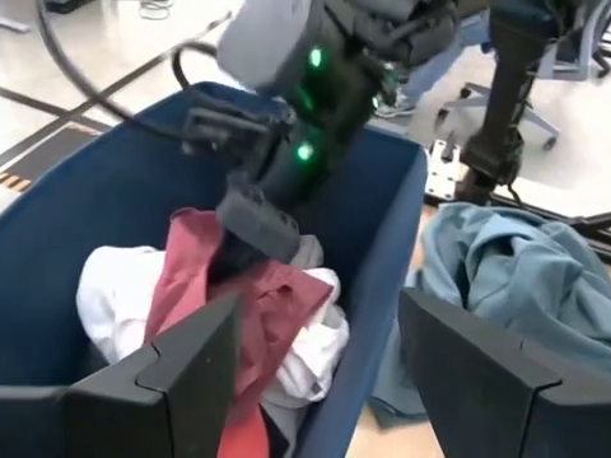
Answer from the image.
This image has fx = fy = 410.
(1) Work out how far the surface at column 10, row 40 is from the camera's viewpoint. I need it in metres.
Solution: It's 2.578 metres away.
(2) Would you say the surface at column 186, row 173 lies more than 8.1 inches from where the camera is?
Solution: yep
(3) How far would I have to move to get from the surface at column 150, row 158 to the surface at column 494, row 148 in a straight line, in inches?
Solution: Around 19.7 inches, point to point.
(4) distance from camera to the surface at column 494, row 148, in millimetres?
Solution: 643 millimetres from the camera.
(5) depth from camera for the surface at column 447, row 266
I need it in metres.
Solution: Approximately 0.553 metres.
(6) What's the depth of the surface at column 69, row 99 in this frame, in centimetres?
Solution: The camera is 221.4 centimetres from the surface at column 69, row 99.
